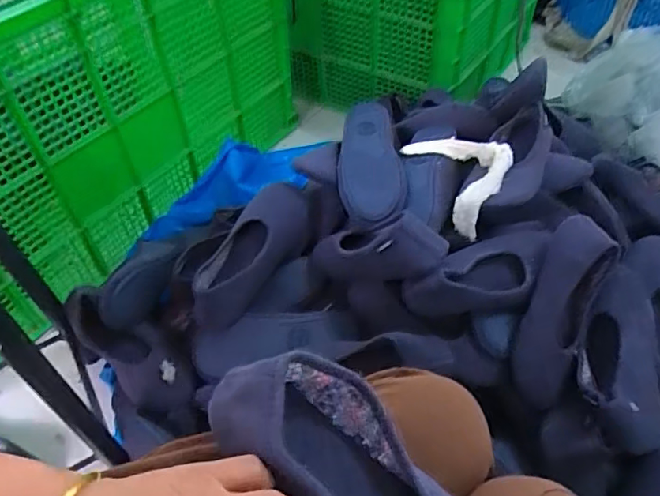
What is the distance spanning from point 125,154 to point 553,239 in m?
0.77

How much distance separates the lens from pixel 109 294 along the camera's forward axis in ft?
2.71

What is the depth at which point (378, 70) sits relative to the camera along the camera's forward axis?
134.5 centimetres

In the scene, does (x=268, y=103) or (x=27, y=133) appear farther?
(x=268, y=103)

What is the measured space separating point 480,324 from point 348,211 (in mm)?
266

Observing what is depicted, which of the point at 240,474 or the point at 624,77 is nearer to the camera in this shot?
the point at 240,474

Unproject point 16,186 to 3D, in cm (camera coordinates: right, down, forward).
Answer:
(-51.2, -10.0, 87.1)

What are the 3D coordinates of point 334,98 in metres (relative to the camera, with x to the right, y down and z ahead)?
(0.012, -0.412, 1.465)

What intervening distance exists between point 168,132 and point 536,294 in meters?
0.77

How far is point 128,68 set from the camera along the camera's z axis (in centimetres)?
94.5

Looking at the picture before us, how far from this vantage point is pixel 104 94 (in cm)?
92.9

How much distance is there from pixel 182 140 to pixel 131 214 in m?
0.19

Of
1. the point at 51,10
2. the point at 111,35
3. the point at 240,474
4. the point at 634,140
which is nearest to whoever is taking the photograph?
the point at 240,474

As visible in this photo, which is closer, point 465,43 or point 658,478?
point 658,478

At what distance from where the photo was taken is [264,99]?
1.32 metres

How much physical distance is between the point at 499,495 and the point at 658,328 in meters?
0.47

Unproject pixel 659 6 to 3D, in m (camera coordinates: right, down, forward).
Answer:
(0.973, -0.712, 1.571)

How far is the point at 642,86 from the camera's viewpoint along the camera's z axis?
1215 millimetres

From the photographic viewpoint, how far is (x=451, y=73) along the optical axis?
1251 millimetres

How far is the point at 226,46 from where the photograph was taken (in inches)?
45.67

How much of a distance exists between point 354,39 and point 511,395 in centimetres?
96.4

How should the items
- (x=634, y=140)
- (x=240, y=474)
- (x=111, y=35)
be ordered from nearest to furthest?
(x=240, y=474), (x=111, y=35), (x=634, y=140)

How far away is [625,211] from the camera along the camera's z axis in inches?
35.82
